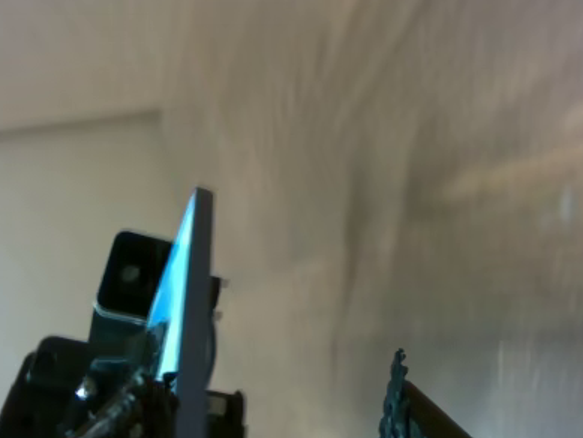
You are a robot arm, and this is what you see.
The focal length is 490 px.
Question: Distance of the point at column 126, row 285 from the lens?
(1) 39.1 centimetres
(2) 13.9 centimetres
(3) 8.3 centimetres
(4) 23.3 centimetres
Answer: (4)

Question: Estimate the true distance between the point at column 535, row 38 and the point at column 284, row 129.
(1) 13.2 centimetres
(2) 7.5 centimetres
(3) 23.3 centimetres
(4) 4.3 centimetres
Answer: (3)

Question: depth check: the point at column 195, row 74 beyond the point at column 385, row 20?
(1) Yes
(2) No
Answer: (1)

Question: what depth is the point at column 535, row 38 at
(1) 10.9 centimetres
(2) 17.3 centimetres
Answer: (2)

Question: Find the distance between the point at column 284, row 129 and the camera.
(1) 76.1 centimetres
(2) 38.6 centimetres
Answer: (2)

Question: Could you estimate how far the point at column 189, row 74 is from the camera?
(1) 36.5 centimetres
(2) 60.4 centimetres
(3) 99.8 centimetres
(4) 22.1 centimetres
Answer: (2)

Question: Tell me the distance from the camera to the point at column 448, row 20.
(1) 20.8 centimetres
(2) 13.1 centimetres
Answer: (1)

